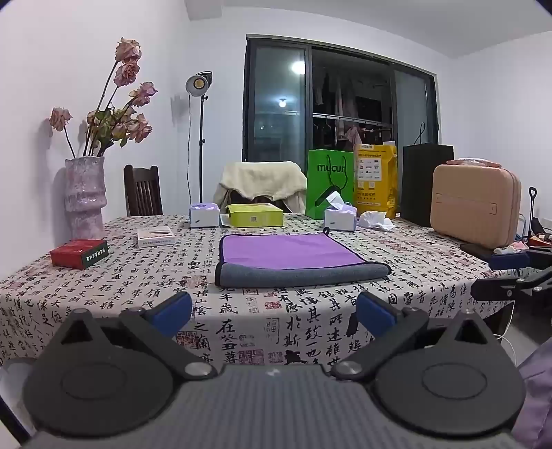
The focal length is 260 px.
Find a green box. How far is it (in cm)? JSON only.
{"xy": [330, 170], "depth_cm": 98.3}
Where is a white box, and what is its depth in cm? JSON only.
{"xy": [204, 214], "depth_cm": 81.3}
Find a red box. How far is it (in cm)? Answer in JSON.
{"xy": [79, 255], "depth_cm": 41.1}
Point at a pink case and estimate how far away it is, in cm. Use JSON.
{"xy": [474, 201], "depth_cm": 59.0}
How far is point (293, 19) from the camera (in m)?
2.08
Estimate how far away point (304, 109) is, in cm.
242.3
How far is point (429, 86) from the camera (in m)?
2.52
